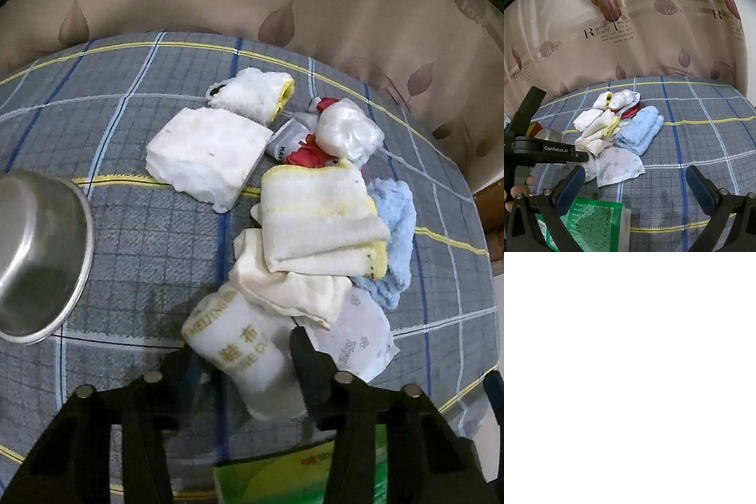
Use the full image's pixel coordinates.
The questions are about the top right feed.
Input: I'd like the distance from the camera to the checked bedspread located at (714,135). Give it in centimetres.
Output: The depth is 21.8 centimetres.
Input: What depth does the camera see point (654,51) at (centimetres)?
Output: That's 38.3 centimetres.
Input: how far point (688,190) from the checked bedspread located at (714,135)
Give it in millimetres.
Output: Approximately 140 millimetres.
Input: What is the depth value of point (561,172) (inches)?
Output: Looks like 8.8 inches.
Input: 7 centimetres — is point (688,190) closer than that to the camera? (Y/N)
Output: N.
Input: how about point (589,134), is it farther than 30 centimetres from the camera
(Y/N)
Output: N.
